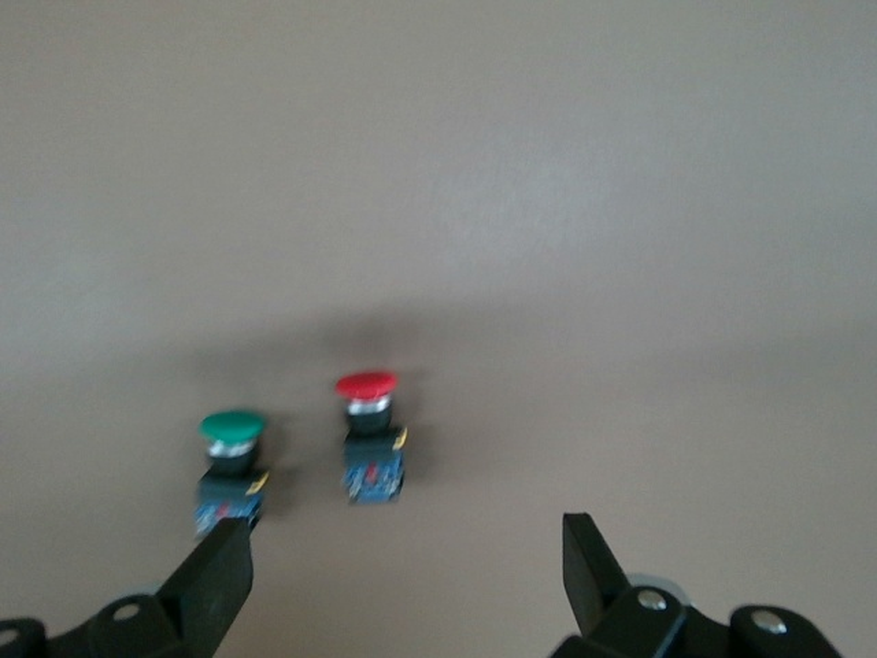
Input: Could you estimate how far the red button seen at (370,437) is from the fingertips of the gripper? Answer in centimetres.
Output: Distance is 17.5 cm.
